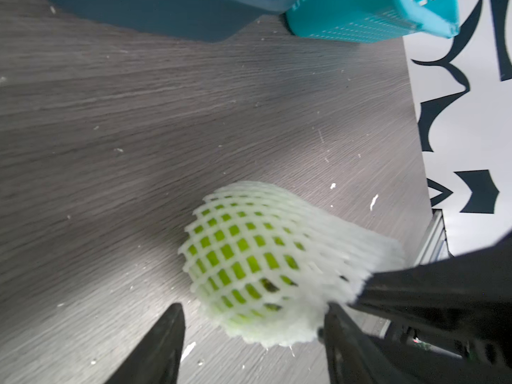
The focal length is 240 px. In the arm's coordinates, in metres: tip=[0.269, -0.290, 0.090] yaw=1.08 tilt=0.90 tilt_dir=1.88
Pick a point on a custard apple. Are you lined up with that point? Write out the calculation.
Custard apple: pixel (246, 261)
Where the gripper would land if it went straight down: (174, 280)
Offset right in the picture: about 0.010 m
Offset up in the picture: about 0.018 m
Picture right, in the arm's axes = (cos(yaw), sin(yaw)) = (cos(1.08), sin(1.08)) = (0.471, 0.882)
Picture up, in the arm's axes = (-sin(yaw), cos(yaw)) = (-0.882, 0.471)
Move = offset right * picture right + offset up * picture up = 0.010 * (0.471, 0.882) + 0.018 * (-0.882, 0.471) = (-0.011, 0.017) m
Goal = tip + move = (0.269, -0.290) + (-0.011, 0.017) = (0.258, -0.273) m
Length of the move = sqrt((-0.011)^2 + 0.017^2) = 0.02025 m
Lined up (within 0.02 m)? 0.02025 >= 0.02, so no
